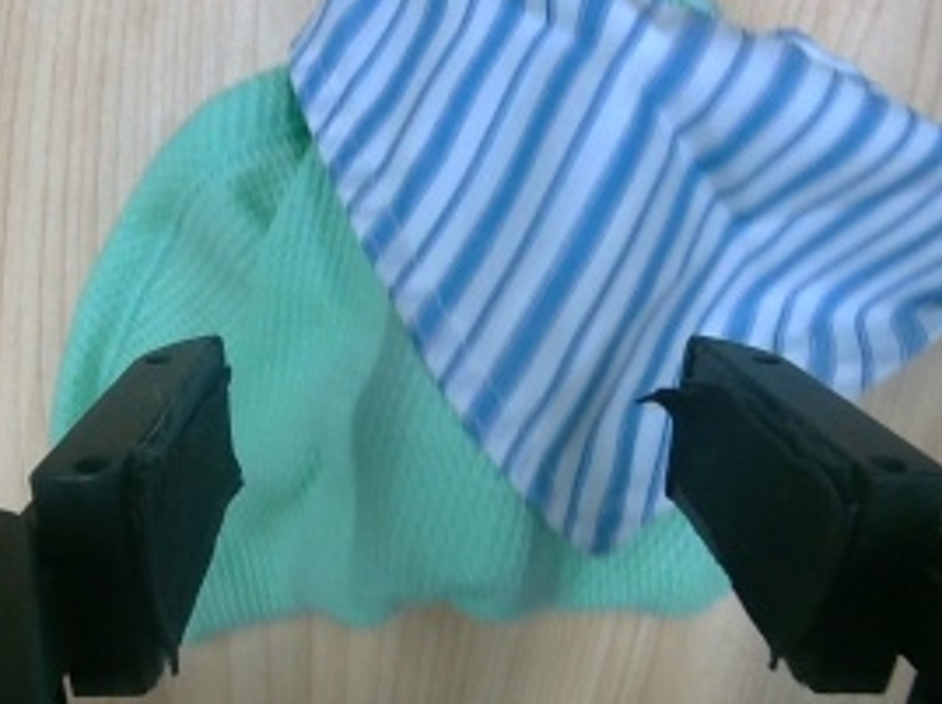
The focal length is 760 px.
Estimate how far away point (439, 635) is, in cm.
18.0
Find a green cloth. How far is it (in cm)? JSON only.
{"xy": [379, 523], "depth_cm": 17.2}
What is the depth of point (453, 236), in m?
0.161
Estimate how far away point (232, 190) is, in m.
0.173
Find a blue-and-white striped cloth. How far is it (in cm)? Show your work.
Location: (632, 180)
Endpoints: (402, 310), (817, 50)
Size in pixels = sqrt((817 - 402)^2 + (310 - 50)^2) = 490 px
Actual size ≈ 9.5 cm
Distance from the camera = focal length * actual size / size in pixels = 760 * 9.5 / 490 = 14.7 cm
